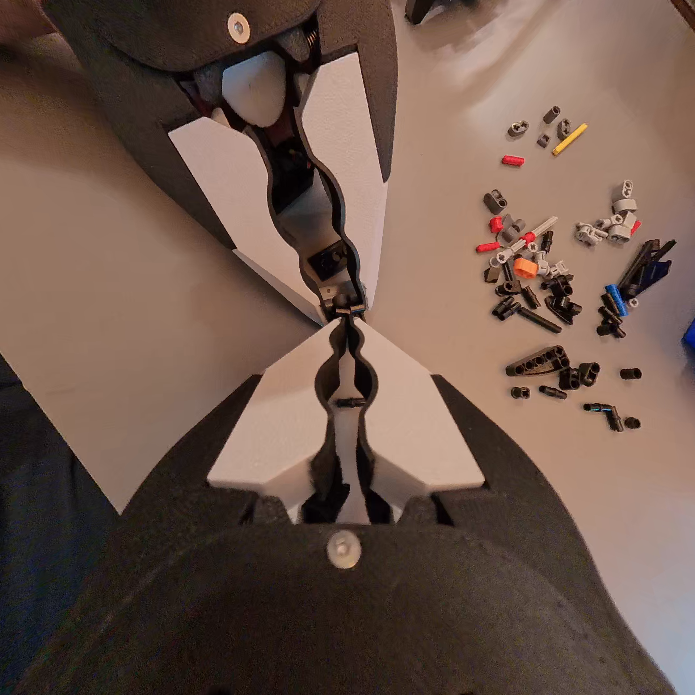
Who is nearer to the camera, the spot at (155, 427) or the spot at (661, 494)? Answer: the spot at (155, 427)
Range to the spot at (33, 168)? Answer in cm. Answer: 15.4 cm
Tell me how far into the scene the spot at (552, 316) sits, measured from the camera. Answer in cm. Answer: 19.7 cm
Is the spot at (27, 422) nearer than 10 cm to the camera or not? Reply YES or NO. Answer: NO
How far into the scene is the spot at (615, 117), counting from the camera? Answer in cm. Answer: 23.6 cm
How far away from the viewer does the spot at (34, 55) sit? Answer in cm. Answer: 16.3 cm
